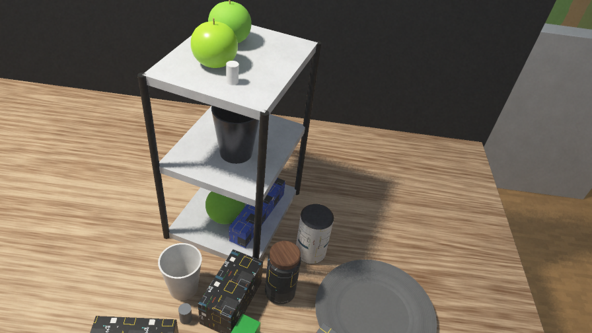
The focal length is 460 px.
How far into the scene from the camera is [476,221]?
1.10m

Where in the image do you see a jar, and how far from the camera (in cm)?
(282, 272), 80.6 cm

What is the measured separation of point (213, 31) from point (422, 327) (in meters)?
0.65

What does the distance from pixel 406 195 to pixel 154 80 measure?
0.69 m

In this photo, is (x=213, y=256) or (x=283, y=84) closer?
(x=283, y=84)

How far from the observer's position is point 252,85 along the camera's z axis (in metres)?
0.71

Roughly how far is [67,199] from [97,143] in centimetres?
19.8

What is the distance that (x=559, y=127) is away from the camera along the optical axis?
87.45 inches

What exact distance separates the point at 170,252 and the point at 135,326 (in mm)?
142

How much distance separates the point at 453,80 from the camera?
3.942 ft

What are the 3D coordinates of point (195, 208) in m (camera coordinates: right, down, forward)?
(-0.225, 0.094, 1.019)

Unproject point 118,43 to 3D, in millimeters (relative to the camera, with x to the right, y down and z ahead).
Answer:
(-473, -329, 1218)

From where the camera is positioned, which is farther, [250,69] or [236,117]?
[236,117]

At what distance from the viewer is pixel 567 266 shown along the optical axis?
7.116ft

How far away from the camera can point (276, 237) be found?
1.00 meters

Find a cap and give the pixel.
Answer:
[232, 73]

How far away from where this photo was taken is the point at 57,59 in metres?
1.27

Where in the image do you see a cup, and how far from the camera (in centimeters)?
[234,135], 79.9 centimeters

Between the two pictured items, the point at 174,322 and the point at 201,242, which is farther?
the point at 201,242

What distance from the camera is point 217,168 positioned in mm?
844
